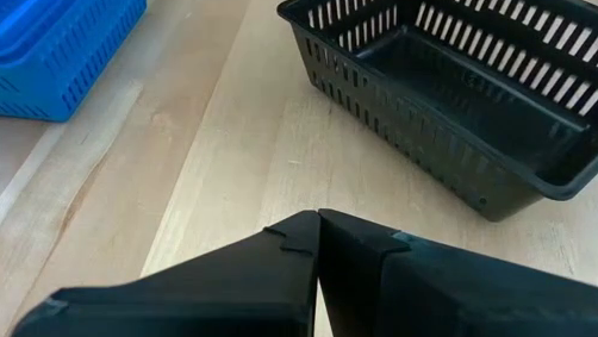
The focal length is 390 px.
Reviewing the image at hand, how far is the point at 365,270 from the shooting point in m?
0.07

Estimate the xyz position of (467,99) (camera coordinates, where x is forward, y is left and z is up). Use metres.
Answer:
(0.241, -0.104, 0.043)

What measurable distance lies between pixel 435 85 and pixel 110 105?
0.694ft

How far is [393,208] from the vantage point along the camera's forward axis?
19.6 centimetres

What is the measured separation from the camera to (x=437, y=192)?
202 mm

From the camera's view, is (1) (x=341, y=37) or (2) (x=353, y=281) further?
(1) (x=341, y=37)

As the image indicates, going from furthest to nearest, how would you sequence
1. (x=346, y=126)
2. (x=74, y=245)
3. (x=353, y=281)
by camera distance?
1. (x=346, y=126)
2. (x=74, y=245)
3. (x=353, y=281)

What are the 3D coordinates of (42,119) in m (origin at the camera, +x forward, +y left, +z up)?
(0.235, 0.163, 0.031)

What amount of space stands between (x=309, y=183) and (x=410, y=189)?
0.173 ft

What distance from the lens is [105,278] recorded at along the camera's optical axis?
0.577 feet

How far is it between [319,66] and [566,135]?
14.4 cm

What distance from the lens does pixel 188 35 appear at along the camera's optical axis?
0.29 m

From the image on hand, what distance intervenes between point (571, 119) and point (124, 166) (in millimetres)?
257

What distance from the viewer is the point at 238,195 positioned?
0.20 metres

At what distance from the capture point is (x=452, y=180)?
19.1cm

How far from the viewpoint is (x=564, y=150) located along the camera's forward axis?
0.21m

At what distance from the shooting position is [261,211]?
196 mm

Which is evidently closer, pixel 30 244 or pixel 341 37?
pixel 30 244

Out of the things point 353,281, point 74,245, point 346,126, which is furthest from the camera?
point 346,126

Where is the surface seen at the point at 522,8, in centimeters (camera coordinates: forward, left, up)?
(22.2, -12.7, 9.1)

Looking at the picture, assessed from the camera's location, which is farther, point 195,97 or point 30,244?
point 195,97

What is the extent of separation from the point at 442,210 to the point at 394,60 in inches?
4.68

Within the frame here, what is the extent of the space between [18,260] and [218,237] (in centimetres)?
9.9
